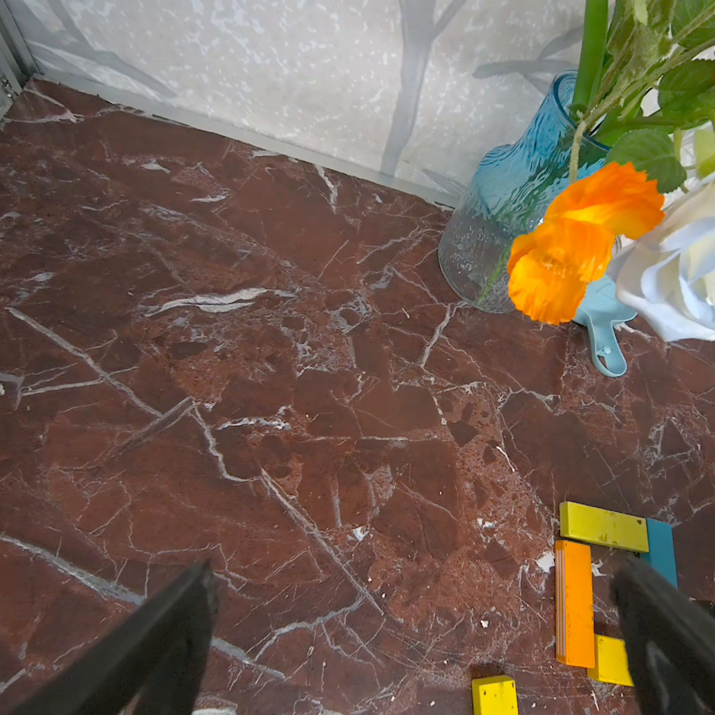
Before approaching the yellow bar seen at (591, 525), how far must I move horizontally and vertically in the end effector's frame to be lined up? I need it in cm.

Shift 16.5 centimetres right and 21.4 centimetres down.

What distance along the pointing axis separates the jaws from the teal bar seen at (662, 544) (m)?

That'd be 0.208 metres.

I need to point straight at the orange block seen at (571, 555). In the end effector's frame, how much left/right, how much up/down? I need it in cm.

Shift 13.9 centimetres right and 22.3 centimetres down.

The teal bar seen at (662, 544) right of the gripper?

Yes

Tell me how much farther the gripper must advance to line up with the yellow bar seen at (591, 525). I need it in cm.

20.5 centimetres forward.

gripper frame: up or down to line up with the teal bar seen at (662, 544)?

Shift down.

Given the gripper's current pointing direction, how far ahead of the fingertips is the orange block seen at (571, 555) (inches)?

Looks like 7.2 inches.

